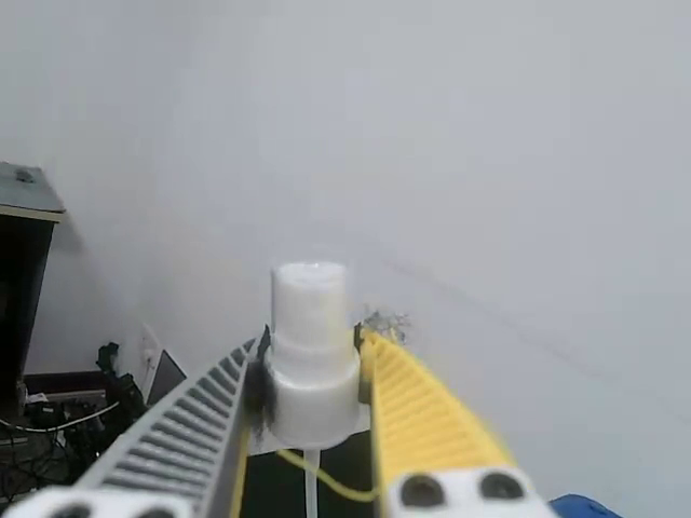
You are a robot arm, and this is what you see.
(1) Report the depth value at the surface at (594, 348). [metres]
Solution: About 0.375 m.
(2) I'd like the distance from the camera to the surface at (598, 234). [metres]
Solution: About 0.375 m.
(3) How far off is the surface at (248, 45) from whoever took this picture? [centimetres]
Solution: About 64.1 cm.
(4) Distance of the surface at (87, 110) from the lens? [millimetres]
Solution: About 879 mm.
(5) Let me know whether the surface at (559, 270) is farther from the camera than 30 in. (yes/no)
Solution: No.
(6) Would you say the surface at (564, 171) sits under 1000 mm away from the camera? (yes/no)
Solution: Yes.
